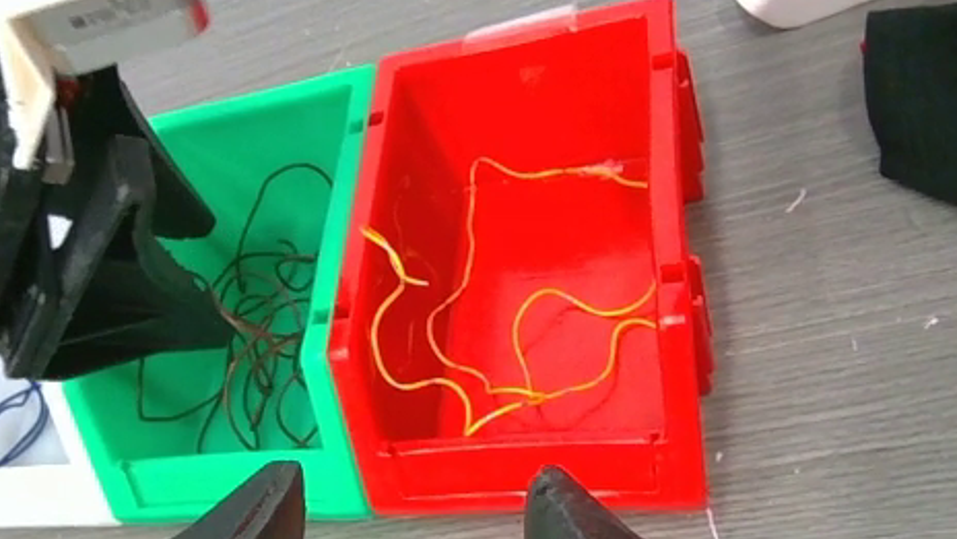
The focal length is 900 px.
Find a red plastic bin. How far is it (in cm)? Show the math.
Location: (555, 96)
Edges: (514, 29), (524, 495)
Apparent size = √((524 − 514)² + (495 − 29)²) = 466 px
Real size ≈ 17.9 cm
Depth = focal length × real size / apparent size = 900 × 17.9 / 466 = 34.6 cm
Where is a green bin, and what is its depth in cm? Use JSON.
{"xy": [281, 129], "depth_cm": 40.0}
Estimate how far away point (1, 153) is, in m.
0.247
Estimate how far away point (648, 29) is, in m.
0.326
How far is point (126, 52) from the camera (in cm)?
22.9
